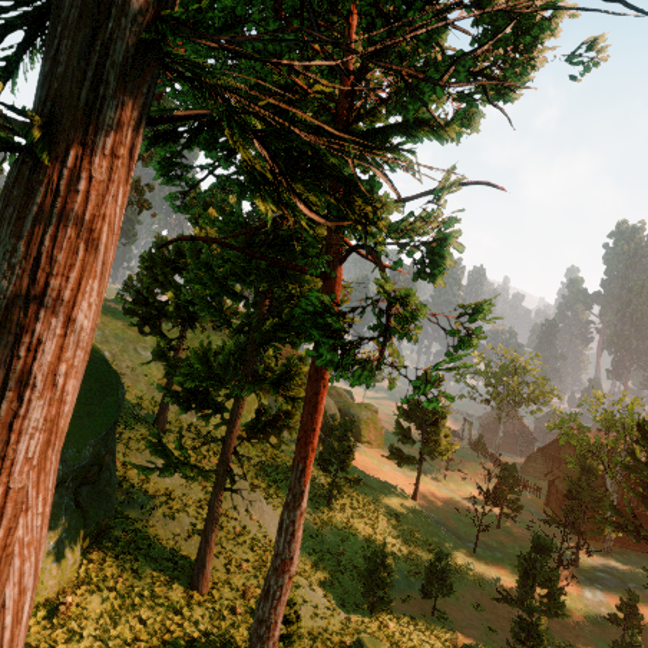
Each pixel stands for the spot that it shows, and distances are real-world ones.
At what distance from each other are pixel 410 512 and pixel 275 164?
37.5 meters

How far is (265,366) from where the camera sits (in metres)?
16.1

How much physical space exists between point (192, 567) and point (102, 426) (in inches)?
279

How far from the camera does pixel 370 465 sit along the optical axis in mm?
49000

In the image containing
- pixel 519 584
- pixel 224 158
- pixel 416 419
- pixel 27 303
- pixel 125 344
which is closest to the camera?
pixel 27 303

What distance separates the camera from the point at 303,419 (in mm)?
12585

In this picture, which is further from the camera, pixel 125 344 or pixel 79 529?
pixel 125 344

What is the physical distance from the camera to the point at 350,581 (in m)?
27.3

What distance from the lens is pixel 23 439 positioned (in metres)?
4.59

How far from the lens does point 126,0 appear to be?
4.67 meters

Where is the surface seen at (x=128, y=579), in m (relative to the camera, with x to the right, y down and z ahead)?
(-7.10, 9.14, 16.40)

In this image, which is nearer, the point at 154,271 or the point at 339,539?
the point at 154,271

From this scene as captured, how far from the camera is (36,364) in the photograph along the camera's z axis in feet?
15.0

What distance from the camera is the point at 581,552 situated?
143ft

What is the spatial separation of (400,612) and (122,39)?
97.8ft

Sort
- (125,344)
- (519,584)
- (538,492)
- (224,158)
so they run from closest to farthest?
(224,158)
(519,584)
(125,344)
(538,492)

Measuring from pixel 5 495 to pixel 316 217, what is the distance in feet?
18.8

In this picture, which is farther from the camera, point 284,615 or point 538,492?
point 538,492

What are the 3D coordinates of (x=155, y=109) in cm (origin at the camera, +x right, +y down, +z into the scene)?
(-290, -367, 742)

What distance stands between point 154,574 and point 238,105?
17907mm

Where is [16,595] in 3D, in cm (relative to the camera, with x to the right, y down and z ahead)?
(-326, 286, 472)

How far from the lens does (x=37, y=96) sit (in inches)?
186

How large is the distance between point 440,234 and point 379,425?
170 ft
